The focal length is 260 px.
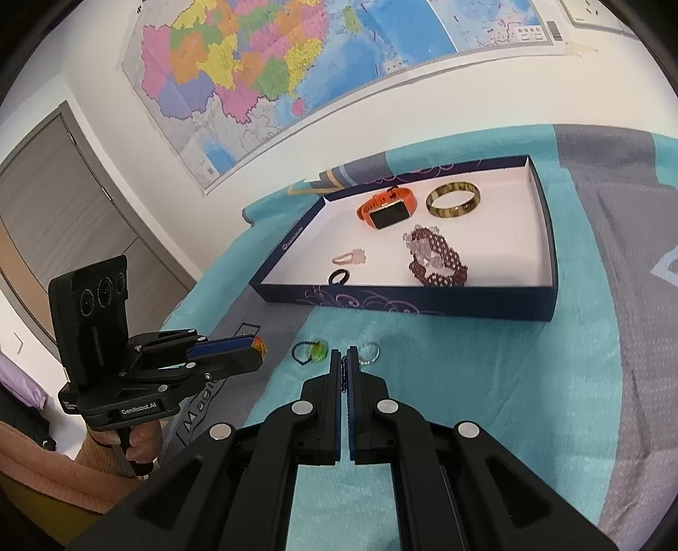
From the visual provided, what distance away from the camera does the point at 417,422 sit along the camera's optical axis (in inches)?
2.76

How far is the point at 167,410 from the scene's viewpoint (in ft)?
0.39

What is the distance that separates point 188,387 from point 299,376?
0.09 metres

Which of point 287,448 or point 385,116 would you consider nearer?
point 287,448

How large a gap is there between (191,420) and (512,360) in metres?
0.29

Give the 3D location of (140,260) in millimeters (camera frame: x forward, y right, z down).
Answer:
(1095, -1086, -171)

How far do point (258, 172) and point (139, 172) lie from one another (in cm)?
80.8

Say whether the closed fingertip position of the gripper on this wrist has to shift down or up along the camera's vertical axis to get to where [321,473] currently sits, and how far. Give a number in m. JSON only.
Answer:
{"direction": "down", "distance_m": 0.075}

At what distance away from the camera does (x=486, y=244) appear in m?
0.19

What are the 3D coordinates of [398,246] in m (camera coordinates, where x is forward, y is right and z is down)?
(0.246, 0.056, -0.044)

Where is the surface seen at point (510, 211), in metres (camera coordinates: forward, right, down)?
(0.196, 0.158, -0.075)

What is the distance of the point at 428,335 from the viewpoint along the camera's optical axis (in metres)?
0.17

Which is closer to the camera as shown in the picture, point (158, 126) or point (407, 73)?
point (407, 73)

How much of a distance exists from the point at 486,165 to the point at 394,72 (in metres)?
0.18

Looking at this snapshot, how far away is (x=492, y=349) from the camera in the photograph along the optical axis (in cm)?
13.4

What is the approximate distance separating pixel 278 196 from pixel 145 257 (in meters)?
1.10

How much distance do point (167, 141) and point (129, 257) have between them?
80.3 centimetres

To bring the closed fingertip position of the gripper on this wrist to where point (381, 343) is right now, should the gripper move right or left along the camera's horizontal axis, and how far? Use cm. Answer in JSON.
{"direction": "right", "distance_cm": 2.8}

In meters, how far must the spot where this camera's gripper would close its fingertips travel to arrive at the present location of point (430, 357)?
0.06

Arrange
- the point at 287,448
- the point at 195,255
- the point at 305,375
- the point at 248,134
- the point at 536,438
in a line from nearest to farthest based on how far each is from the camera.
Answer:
the point at 287,448, the point at 536,438, the point at 305,375, the point at 248,134, the point at 195,255

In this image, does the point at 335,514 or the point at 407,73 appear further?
the point at 407,73

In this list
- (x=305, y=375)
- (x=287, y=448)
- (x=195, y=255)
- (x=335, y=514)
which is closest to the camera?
(x=287, y=448)

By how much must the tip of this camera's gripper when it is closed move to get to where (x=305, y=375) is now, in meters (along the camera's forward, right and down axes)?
(0.067, -0.029, 0.029)

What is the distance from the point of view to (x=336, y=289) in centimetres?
20.7

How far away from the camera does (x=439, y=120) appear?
0.932 ft

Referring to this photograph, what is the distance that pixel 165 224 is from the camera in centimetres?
110.7

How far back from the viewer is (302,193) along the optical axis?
1.613 ft
